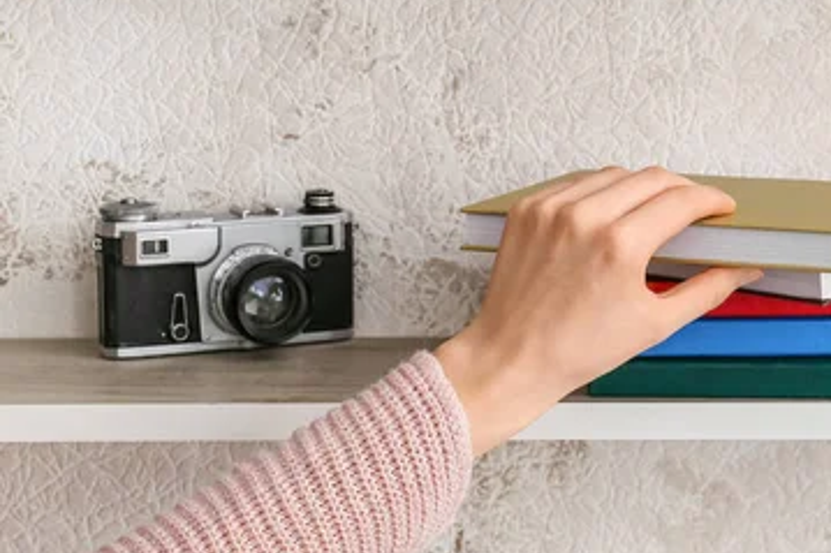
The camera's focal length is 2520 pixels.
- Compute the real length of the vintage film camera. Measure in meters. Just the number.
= 0.14
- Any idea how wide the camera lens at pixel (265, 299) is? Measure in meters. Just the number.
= 0.05
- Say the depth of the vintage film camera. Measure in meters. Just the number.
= 1.37
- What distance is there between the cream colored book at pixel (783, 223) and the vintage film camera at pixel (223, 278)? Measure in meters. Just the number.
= 0.34
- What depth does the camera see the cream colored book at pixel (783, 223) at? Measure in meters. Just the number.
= 1.23
